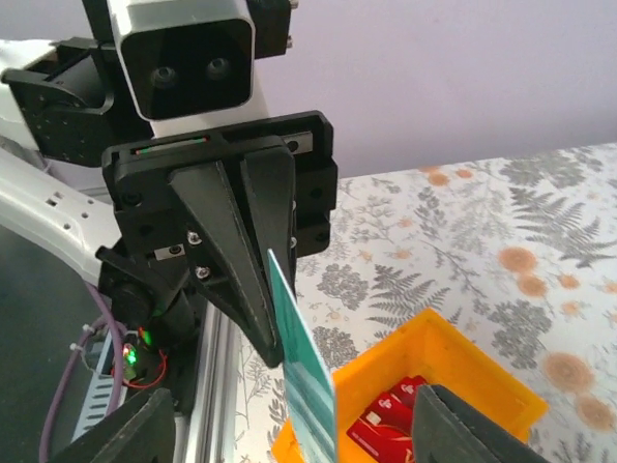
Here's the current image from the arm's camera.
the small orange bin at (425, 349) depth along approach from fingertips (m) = 0.264
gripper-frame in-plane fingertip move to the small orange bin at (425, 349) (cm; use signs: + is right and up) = +11.7, -18.5
